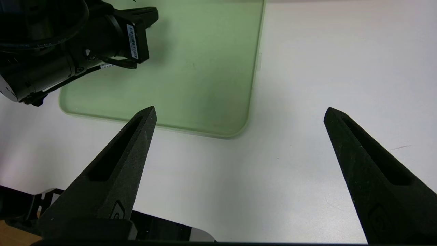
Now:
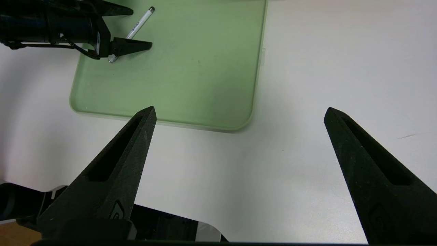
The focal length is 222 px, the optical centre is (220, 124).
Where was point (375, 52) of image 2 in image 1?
[371, 60]
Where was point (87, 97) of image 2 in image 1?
[78, 98]
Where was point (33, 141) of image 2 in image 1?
[22, 143]
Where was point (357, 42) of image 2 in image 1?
[354, 49]
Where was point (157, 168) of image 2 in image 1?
[152, 173]
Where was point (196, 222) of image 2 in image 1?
[190, 228]
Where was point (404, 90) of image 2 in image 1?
[399, 99]
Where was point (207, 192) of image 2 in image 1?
[201, 198]
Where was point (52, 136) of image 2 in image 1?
[41, 137]
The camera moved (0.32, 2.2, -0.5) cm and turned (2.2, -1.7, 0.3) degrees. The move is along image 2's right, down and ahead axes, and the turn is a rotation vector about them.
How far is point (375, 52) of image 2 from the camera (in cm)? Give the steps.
Match in image 1: (371, 60)
Lens distortion: small
With the camera's turn undone = (371, 60) rotated by (-2.2, 1.7, -0.3) degrees = (379, 67)
Shift in y = 67 - 52 = 15 px
Pixels from centre = 67 - 124 = -57 px
Depth = (focal length * move down - pixels from centre * move ahead) / shift = (222 * 2.2 - (-57) * (-0.5)) / 15 = (488.4 - 28.5) / 15 = 459.9 / 15 = 30.7 cm
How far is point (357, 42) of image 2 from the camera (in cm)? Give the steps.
Match in image 1: (354, 49)
Lens distortion: small
With the camera's turn undone = (354, 49) rotated by (-2.2, 1.7, -0.3) degrees = (361, 56)
Shift in y = 56 - 42 = 14 px
Pixels from centre = 56 - 124 = -68 px
Depth = (focal length * move down - pixels from centre * move ahead) / shift = (222 * 2.2 - (-68) * (-0.5)) / 14 = (488.4 - 34) / 14 = 454.4 / 14 = 32.5 cm
